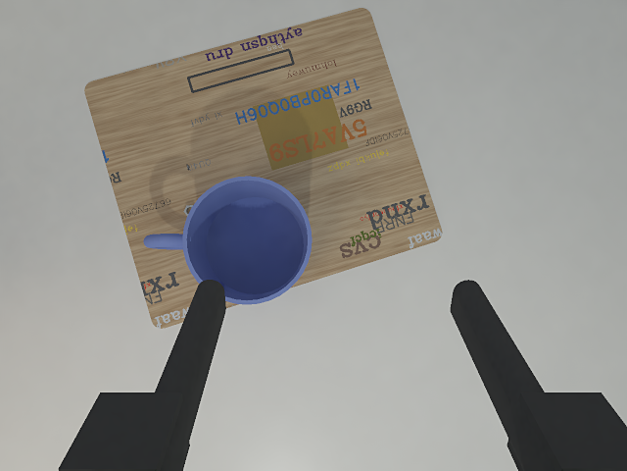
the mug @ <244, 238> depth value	16.2 in
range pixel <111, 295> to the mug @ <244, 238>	4.9 in
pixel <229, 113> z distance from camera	16.6 in
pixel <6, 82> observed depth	16.3 in
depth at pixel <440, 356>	16.5 in
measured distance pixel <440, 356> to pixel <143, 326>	10.4 in
